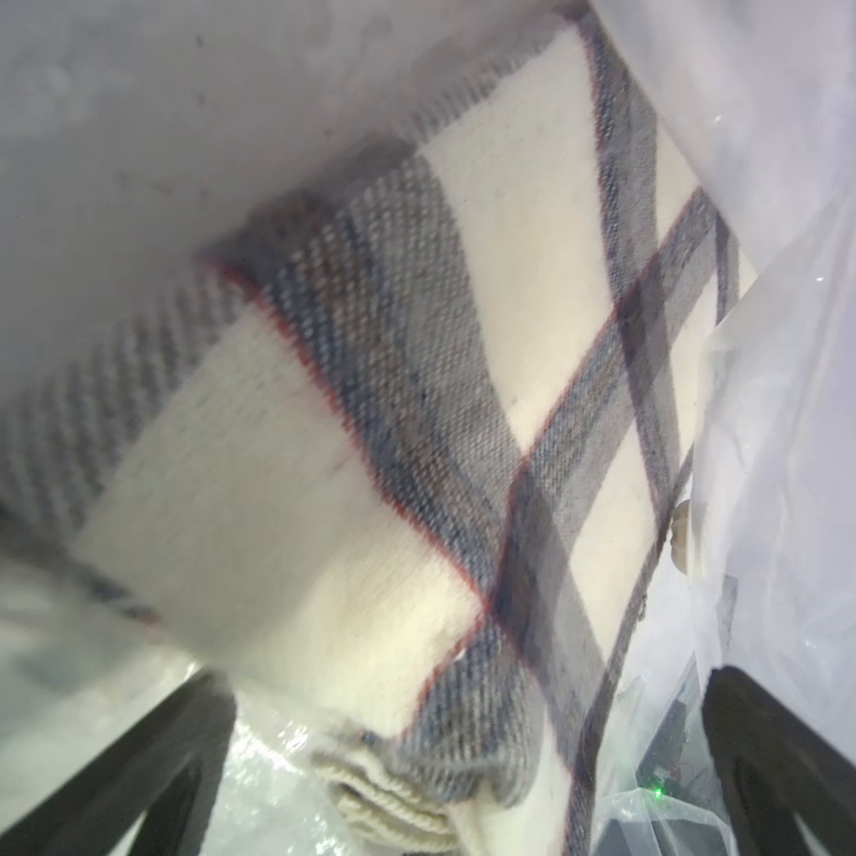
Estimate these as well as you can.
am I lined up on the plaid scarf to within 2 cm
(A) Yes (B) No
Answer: B
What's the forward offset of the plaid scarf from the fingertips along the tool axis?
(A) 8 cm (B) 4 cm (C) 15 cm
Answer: B
